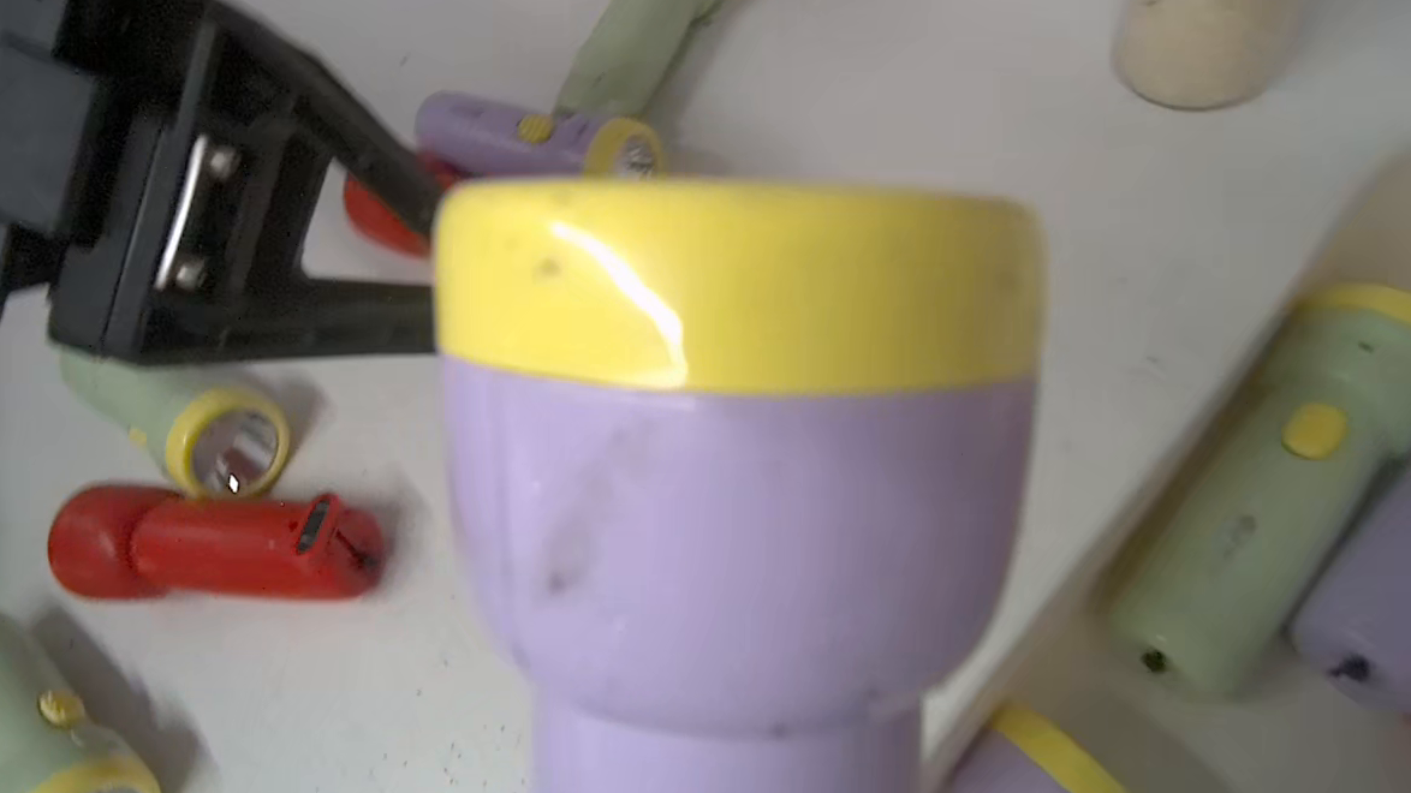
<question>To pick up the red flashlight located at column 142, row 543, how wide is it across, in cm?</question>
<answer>Roughly 3.3 cm.</answer>
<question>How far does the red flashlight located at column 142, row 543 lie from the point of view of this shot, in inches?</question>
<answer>12.2 in.</answer>
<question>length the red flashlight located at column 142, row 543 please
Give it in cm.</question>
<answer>Around 12.6 cm long.</answer>
